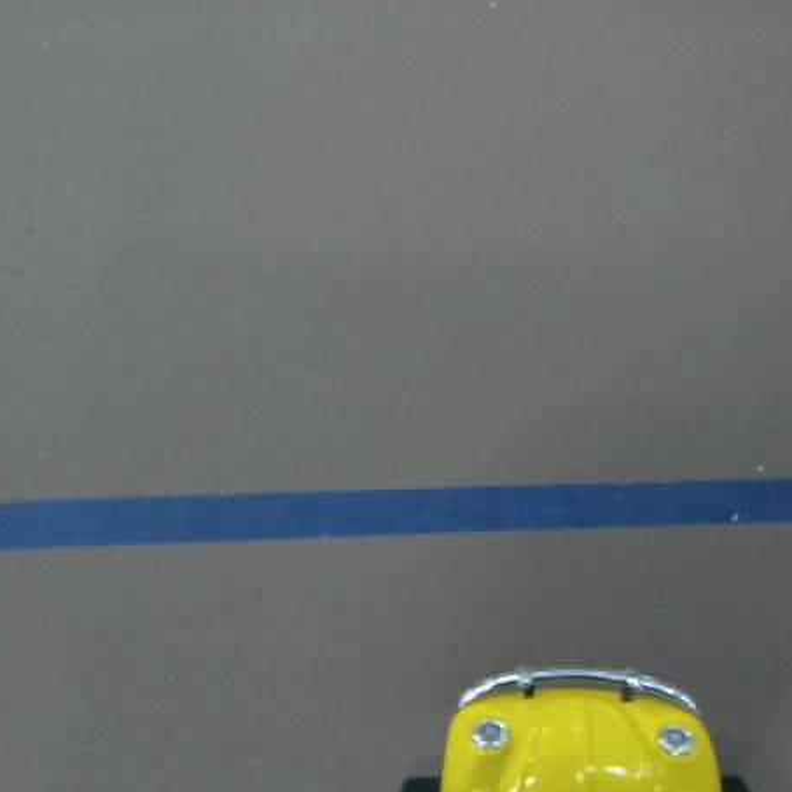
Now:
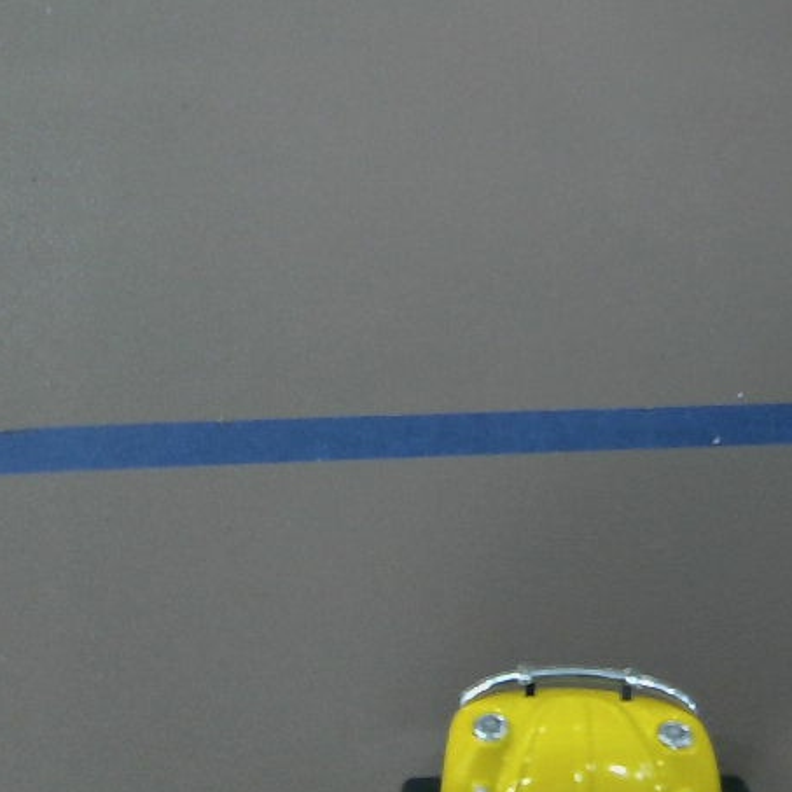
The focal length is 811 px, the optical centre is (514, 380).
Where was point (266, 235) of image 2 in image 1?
[272, 293]
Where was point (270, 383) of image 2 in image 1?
[275, 454]
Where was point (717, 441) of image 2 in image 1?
[736, 518]
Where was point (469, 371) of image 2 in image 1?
[482, 442]
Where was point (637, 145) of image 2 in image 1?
[658, 199]
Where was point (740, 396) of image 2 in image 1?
[760, 469]
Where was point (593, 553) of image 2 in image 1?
[607, 636]
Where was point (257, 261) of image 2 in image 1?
[263, 322]
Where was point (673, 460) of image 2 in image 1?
[691, 538]
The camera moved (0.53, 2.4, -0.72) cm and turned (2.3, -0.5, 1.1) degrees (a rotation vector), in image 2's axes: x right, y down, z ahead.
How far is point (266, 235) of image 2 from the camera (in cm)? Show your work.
In image 1: (272, 293)
Lens distortion: small
With the camera's turn undone = (272, 293) rotated by (-2.3, 0.5, -1.1) degrees = (279, 331)
Parallax in y = 331 - 235 = 96 px
Pixels from centre = 331 - 380 = -49 px
Depth = (focal length * move down - pixels from centre * move ahead) / parallax = (811 * 2.4 - (-49) * (-0.72)) / 96 = (1946.4 - 35.28) / 96 = 1911.12 / 96 = 19.9 cm
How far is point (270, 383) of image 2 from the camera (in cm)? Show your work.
In image 1: (275, 454)
Lens distortion: small
With the camera's turn undone = (275, 454) rotated by (-2.3, 0.5, -1.1) degrees = (283, 491)
Parallax in y = 491 - 383 = 108 px
Pixels from centre = 491 - 380 = 111 px
Depth = (focal length * move down - pixels from centre * move ahead) / parallax = (811 * 2.4 - 111 * (-0.72)) / 108 = (1946.4 - (-79.92)) / 108 = 2026.32 / 108 = 18.8 cm
